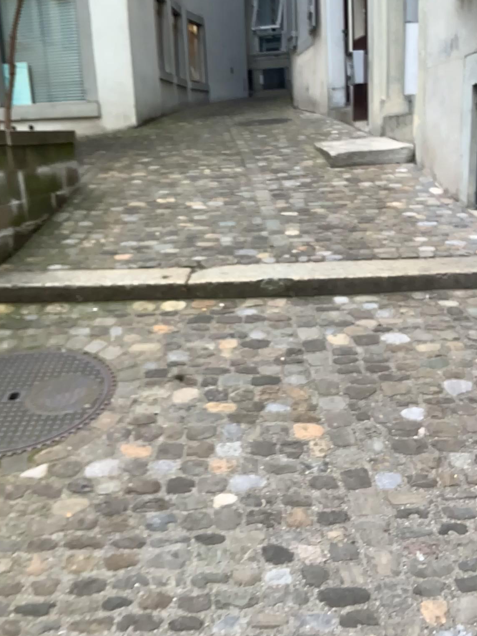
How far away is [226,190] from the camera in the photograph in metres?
4.76

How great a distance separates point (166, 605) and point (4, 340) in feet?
5.38

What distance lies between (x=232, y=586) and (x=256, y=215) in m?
2.83

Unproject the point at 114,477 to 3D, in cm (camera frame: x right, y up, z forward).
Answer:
(-38, -49, 207)

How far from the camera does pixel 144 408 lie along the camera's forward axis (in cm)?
239

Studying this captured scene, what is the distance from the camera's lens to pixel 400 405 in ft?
7.73

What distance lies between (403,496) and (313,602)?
0.46m

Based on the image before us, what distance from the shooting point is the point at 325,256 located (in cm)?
349

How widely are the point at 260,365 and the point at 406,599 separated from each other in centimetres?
116

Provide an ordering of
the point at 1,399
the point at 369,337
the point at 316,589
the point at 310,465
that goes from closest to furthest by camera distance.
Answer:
the point at 316,589 < the point at 310,465 < the point at 1,399 < the point at 369,337

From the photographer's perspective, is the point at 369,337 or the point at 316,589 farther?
the point at 369,337

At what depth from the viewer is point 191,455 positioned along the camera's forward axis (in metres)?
2.15

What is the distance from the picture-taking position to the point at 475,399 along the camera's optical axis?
2.36m

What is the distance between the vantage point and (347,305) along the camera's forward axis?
10.1 feet

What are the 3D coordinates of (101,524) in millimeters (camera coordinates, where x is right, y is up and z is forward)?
(-386, -582, 1901)

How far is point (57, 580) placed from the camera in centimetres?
173

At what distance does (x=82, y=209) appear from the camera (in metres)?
4.44

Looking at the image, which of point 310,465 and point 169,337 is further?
point 169,337

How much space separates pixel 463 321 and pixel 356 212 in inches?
59.0

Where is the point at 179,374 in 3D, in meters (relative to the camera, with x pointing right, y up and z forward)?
(-0.23, -0.22, 2.59)

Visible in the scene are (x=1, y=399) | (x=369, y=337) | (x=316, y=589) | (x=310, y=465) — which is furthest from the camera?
(x=369, y=337)

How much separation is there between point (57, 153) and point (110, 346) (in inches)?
77.7
